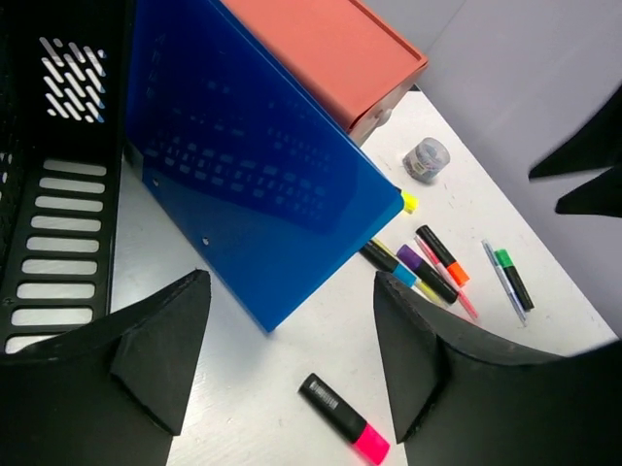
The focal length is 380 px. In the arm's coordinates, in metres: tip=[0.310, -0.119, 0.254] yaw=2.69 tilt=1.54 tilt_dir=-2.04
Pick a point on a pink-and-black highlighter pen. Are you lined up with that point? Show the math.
Pink-and-black highlighter pen: pixel (362, 436)
Where the gripper would land if lowered straight down: (177, 411)
Error right in the image ≈ 0.176 m
Error up in the image ≈ -0.007 m
Image right, in the arm's axes = (cos(yaw), sin(yaw)) = (cos(2.69), sin(2.69)) = (-0.900, 0.436)
Image up, in the arm's axes = (-sin(yaw), cos(yaw)) = (-0.436, -0.900)
Move = error right · image right + error up · image up = 0.176 · (-0.900, 0.436) + (-0.007) · (-0.436, -0.900) = (-0.155, 0.083) m
New position = tip + move = (0.310, -0.119) + (-0.155, 0.083) = (0.155, -0.036) m
Distance to move = √((-0.155)² + 0.083²) = 0.176 m
Lined up (within 0.02 m)? 0.176 ≥ 0.02, so no
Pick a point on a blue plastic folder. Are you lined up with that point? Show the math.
Blue plastic folder: pixel (259, 179)
Where the gripper would land if lowered straight down: (177, 411)
Error right in the image ≈ 0.008 m
Error up in the image ≈ 0.144 m
Image right, in the arm's axes = (cos(yaw), sin(yaw)) = (cos(2.69), sin(2.69)) = (-0.900, 0.436)
Image up, in the arm's axes = (-sin(yaw), cos(yaw)) = (-0.436, -0.900)
Move = error right · image right + error up · image up = 0.008 · (-0.900, 0.436) + 0.144 · (-0.436, -0.900) = (-0.070, -0.126) m
New position = tip + move = (0.310, -0.119) + (-0.070, -0.126) = (0.240, -0.245) m
Distance to move = √((-0.070)² + (-0.126)²) = 0.144 m
Lined up (within 0.02 m)? 0.144 ≥ 0.02, so no
